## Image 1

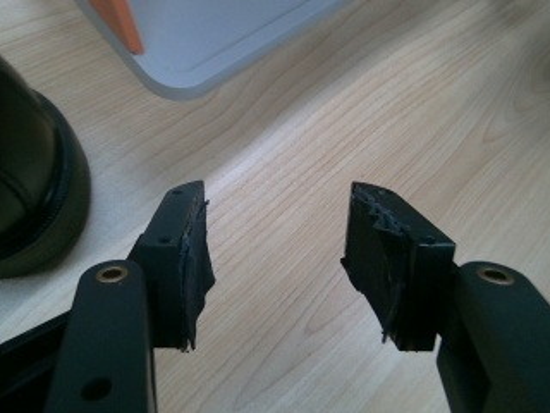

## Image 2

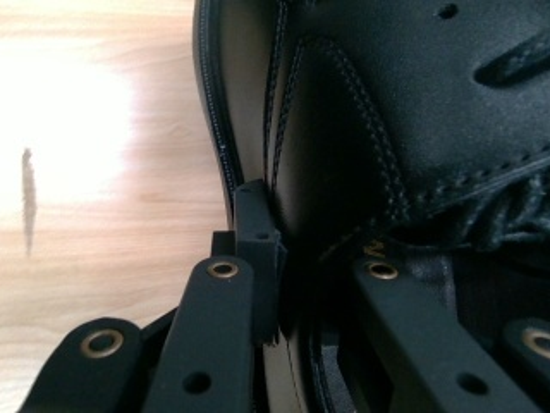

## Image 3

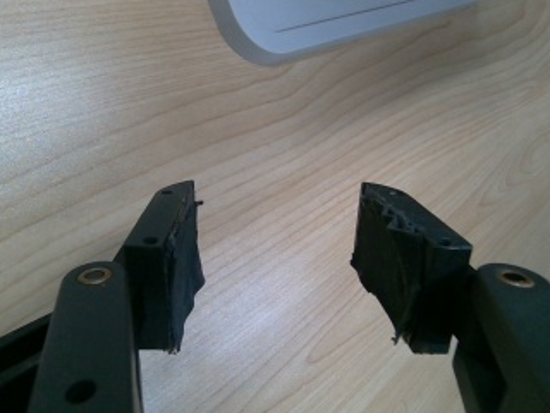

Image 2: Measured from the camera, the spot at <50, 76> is 0.289 metres away.
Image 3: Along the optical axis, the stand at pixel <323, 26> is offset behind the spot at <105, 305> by 0.114 metres.
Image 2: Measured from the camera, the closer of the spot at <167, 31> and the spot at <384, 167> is the spot at <384, 167>.
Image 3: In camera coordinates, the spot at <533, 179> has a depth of 0.344 metres.
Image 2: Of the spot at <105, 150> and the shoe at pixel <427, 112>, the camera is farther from the spot at <105, 150>.
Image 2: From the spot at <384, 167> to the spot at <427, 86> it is 0.017 metres.
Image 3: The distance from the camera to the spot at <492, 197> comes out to 0.295 metres.
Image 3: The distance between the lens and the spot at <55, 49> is 0.114 metres.
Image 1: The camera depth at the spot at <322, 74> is 0.238 metres.
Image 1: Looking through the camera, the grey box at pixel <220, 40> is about 0.207 metres away.
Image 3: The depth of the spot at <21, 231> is 0.107 metres.
